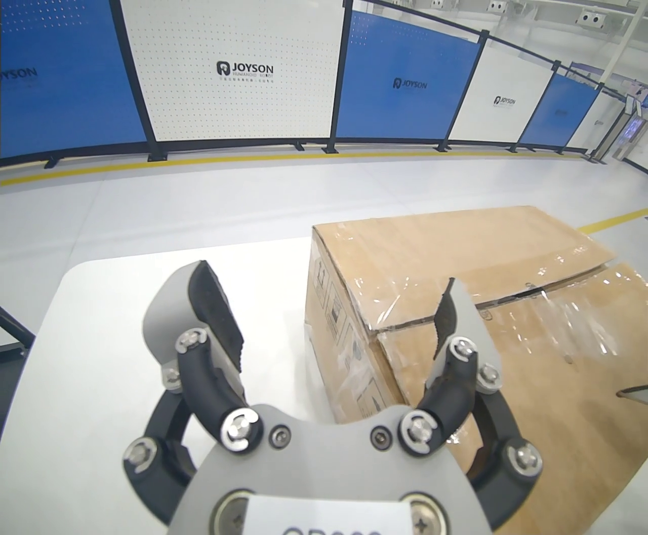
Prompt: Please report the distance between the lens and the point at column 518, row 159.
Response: 3.08 meters.

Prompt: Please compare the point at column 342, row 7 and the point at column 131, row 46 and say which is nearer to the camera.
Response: The point at column 131, row 46.

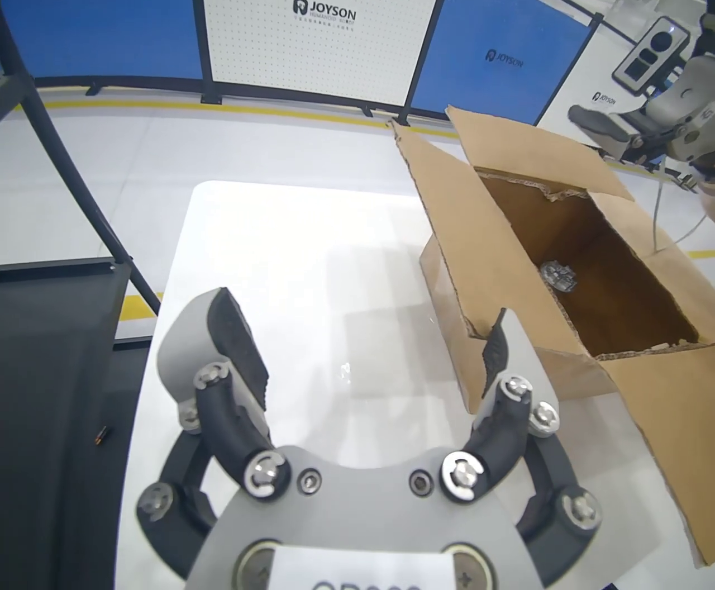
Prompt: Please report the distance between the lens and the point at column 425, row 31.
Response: 1.82 meters.

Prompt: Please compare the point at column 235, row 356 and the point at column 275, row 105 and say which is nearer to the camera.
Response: The point at column 235, row 356.

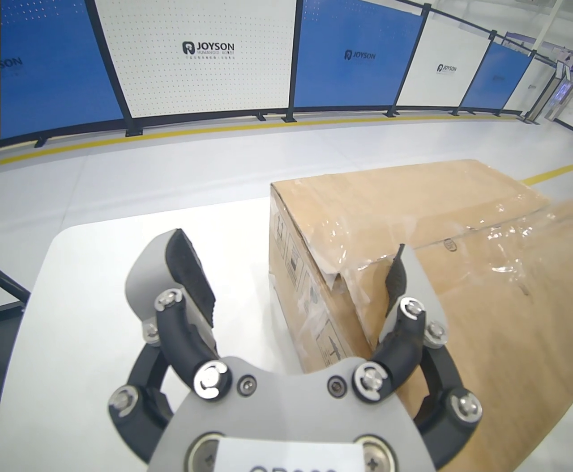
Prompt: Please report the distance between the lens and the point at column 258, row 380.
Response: 0.06 meters.

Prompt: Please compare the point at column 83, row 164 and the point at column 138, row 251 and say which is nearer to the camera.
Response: The point at column 138, row 251.

